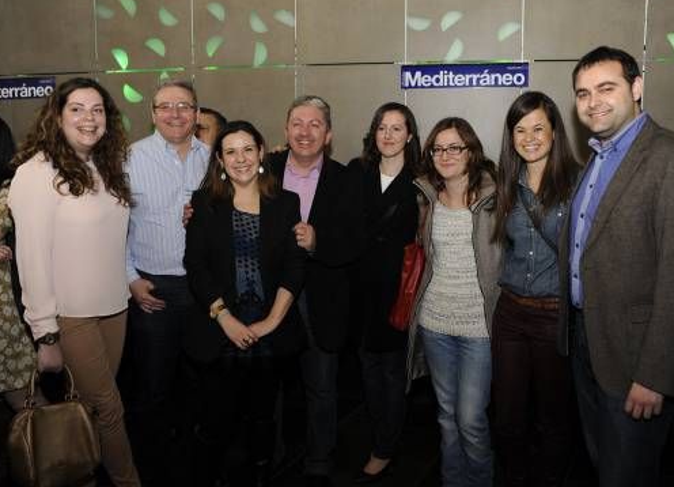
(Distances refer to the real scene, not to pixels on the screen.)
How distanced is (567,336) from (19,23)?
6.10 metres

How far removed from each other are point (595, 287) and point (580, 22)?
3.91m

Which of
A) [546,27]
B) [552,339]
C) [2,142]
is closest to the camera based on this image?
[552,339]

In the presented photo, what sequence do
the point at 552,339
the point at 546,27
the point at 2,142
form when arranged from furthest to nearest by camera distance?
1. the point at 546,27
2. the point at 2,142
3. the point at 552,339

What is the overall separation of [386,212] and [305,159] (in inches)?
18.3

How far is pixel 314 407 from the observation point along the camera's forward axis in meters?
3.32

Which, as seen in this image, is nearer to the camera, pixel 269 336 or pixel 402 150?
pixel 269 336

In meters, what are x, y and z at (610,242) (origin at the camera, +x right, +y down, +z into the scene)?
(0.85, 0.00, 2.06)

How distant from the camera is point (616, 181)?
2.04 meters

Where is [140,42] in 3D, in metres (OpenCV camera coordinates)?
(-1.78, -1.82, 6.20)

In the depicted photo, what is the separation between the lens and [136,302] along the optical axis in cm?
341

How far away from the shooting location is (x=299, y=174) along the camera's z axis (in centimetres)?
326

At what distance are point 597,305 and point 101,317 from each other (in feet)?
6.25

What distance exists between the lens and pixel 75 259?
261 centimetres

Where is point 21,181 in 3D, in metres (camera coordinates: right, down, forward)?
(-1.17, -0.23, 2.53)

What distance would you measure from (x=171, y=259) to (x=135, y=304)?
12.3 inches

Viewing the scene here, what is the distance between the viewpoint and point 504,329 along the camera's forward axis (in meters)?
2.72

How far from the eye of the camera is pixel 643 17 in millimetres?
5219

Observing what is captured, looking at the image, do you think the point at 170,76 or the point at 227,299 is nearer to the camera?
the point at 227,299

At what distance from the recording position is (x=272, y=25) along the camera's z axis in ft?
19.4

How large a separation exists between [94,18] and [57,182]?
14.2ft

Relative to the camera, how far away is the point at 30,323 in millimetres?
2544

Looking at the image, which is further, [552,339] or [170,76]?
[170,76]
